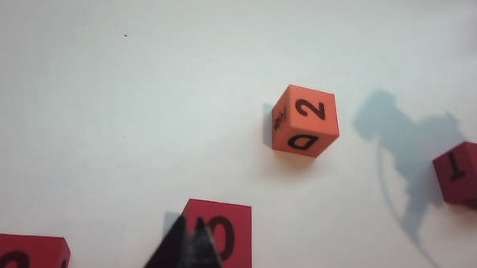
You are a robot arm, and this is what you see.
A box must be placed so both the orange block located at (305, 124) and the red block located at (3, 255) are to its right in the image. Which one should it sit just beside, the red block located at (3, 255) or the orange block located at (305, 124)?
the red block

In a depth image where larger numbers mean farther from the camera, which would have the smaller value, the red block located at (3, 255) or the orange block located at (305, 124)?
the red block

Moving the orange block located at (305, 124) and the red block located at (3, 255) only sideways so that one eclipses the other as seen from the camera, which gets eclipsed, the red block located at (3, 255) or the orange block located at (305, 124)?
the orange block

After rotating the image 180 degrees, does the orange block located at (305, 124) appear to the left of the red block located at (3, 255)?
yes

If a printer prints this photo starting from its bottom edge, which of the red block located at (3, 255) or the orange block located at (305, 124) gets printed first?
the red block

